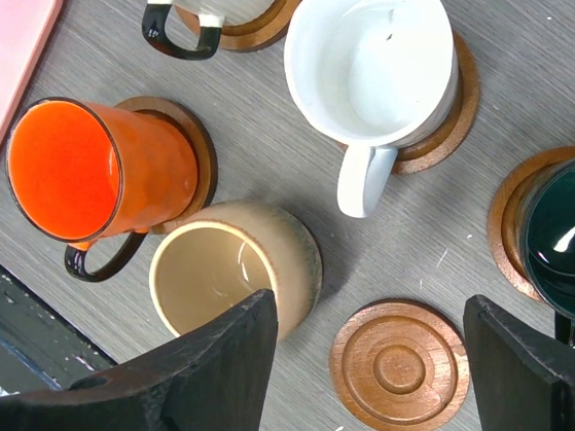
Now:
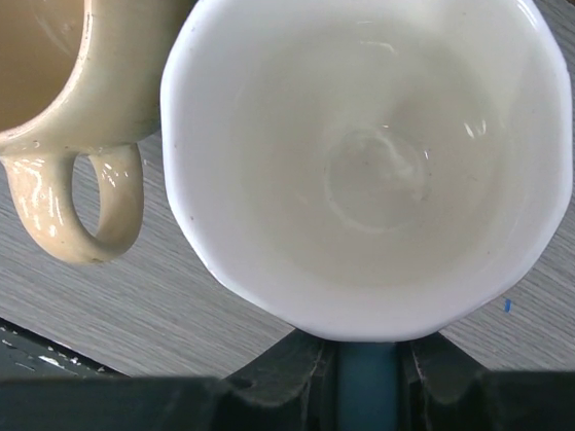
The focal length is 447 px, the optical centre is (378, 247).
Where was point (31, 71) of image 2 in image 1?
[230, 298]
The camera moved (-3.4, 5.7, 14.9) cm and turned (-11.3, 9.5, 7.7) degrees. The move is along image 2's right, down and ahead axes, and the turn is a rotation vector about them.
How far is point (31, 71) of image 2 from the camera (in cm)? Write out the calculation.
In image 1: (230, 298)
Lens distortion: small
Corrected for the turn = (230, 298) rotated by (11.3, -9.5, -7.7) degrees = (147, 236)
Disparity in y = 236 - 71 = 165 px
Pixels from centre = 236 - 247 = -11 px
Depth = (focal length × move down - pixels from centre × move ahead) / disparity = (447 × 5.7 - (-11) × 14.9) / 165 = (2547.9 - (-163.9)) / 165 = 2711.8 / 165 = 16.4 cm
